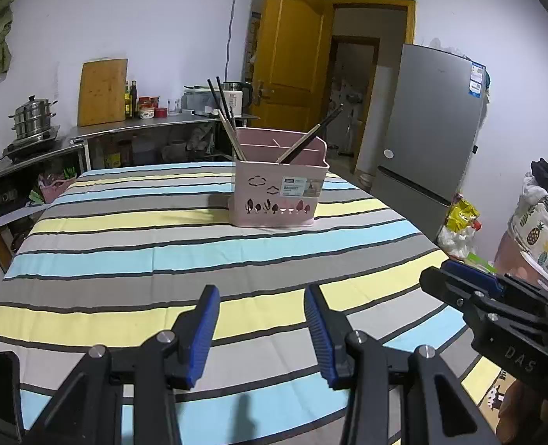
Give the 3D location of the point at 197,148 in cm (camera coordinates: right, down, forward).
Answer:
(-55.4, -55.3, 164.9)

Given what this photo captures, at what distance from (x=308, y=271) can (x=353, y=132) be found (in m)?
4.19

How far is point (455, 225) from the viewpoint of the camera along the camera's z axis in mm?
1138

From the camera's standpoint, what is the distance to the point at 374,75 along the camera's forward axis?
2.52 meters

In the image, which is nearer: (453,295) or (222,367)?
(453,295)

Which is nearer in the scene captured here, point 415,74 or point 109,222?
point 109,222

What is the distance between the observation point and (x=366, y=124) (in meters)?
2.89

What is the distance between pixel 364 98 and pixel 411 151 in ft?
10.70

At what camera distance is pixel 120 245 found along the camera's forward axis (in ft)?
0.94

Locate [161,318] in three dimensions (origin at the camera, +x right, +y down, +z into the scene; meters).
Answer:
(-0.113, 0.098, 0.210)

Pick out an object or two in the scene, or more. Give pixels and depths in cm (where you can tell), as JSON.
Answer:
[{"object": "wooden cutting board", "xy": [102, 91], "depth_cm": 104.9}, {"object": "open orange door", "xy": [287, 50], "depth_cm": 151.3}, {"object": "pink utensil basket", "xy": [278, 191], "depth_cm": 36.7}, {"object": "steel counter", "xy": [137, 122]}, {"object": "table", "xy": [115, 249], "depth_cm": 27.7}, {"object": "stacked steamer pot", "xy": [32, 117]}]

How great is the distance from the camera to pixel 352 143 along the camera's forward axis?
12.873 feet

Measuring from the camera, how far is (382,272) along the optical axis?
0.32m

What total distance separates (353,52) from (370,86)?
77.3cm

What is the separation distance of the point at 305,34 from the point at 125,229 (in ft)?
6.67

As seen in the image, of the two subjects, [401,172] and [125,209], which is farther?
[401,172]

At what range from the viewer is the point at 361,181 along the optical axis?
287.5 cm

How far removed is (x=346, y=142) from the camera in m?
3.98
